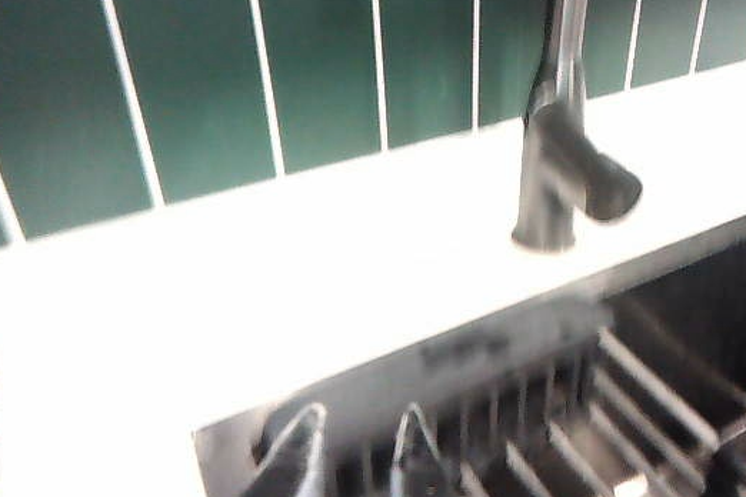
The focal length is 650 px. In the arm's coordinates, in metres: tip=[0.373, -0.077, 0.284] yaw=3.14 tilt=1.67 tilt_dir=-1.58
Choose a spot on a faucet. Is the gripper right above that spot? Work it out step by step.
Faucet: pixel (568, 176)
Where the gripper would land: below the image
Gap right in the image ≈ 0.084 m
Gap up in the image ≈ 0.287 m
Image right, in the arm's axes = (cos(yaw), sin(yaw)) = (cos(3.14), sin(3.14)) = (-1.000, 0.002)
Image up, in the arm's axes = (-sin(yaw), cos(yaw)) = (-0.002, -1.000)
Move = gap right × image right + gap up × image up = 0.084 × (-1.000, 0.002) + 0.287 × (-0.002, -1.000) = (-0.085, -0.287) m
Target = tip + move = (0.373, -0.077) + (-0.085, -0.287) = (0.288, -0.364) m
Length of the move = √((-0.085)² + (-0.287)²) = 0.299 m
Lined up (within 0.02 m)? 0.299 ≥ 0.02, so no
